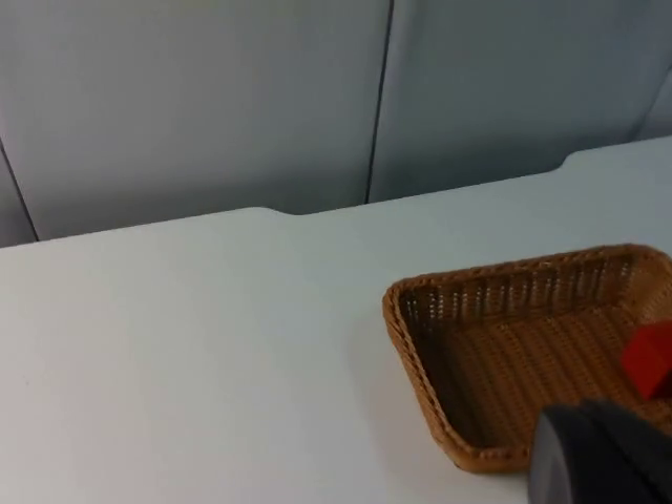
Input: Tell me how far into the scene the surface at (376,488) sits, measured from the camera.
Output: 51.6 cm.
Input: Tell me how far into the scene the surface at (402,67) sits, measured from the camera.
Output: 72.8 cm.
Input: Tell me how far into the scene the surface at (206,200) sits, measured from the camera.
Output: 79.4 cm.
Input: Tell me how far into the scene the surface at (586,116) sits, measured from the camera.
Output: 84.1 cm.
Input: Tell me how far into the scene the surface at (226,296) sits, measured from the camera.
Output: 65.3 cm.
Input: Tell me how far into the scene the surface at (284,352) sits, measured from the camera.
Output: 60.7 cm.
